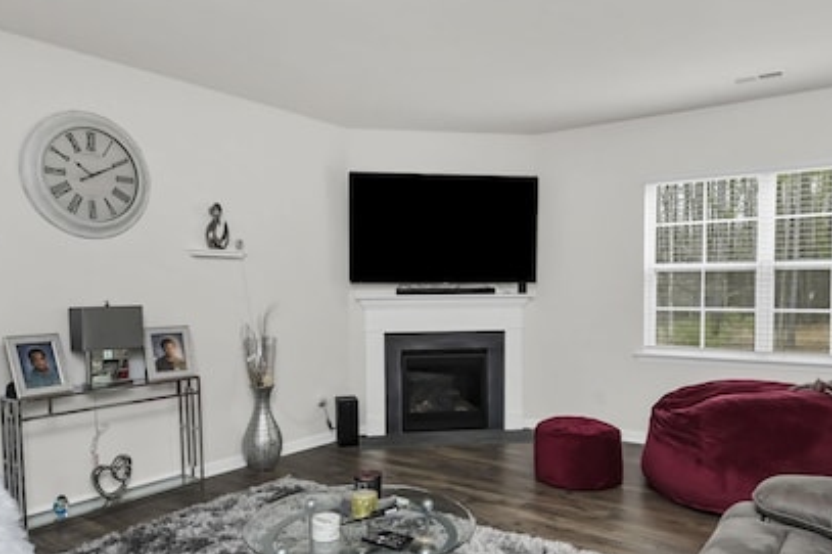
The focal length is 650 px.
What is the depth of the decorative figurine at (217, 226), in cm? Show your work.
Edges: (218, 202), (218, 250)
True span ~ 32.6 cm
Apparent span = 250 - 202 = 48 px
Depth = focal length * true span / apparent span = 650 * 32.6 / 48 = 441.5 cm
